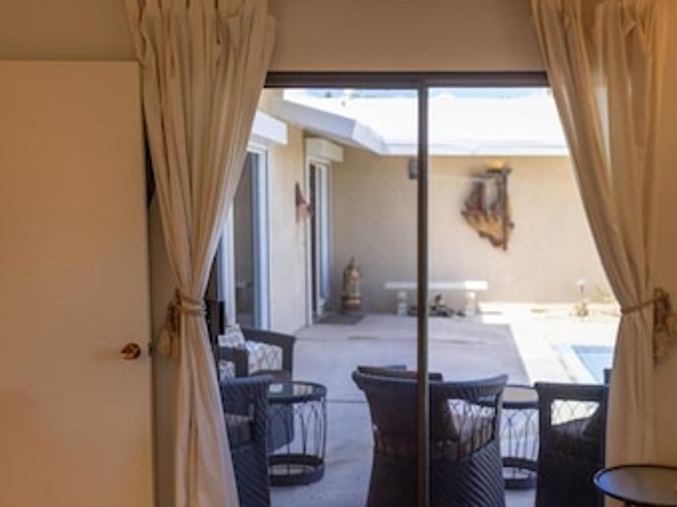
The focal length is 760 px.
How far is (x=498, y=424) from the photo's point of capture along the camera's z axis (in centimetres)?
354

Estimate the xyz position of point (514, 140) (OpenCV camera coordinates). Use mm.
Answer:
(875, -562, 3727)

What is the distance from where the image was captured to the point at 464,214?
4.04m

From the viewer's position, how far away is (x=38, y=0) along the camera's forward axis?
3441 mm

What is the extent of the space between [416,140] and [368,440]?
1.98 meters

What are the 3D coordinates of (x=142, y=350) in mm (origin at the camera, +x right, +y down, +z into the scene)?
(-798, 407, 3310)

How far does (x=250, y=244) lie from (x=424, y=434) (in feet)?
5.35

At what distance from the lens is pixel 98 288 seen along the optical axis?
3332 mm

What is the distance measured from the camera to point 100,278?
333 cm

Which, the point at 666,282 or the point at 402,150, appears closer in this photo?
the point at 666,282

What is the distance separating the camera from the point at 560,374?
379cm

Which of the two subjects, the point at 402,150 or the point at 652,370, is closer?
the point at 652,370

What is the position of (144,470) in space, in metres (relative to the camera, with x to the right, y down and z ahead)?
(-0.80, 0.92, 3.34)

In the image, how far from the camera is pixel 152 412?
337 cm

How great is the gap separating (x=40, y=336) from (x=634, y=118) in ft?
8.53

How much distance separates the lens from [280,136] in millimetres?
4184

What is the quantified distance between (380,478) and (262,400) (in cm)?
69

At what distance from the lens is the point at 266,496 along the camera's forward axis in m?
3.74

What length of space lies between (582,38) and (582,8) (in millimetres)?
145

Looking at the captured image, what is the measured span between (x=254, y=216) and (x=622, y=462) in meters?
2.49
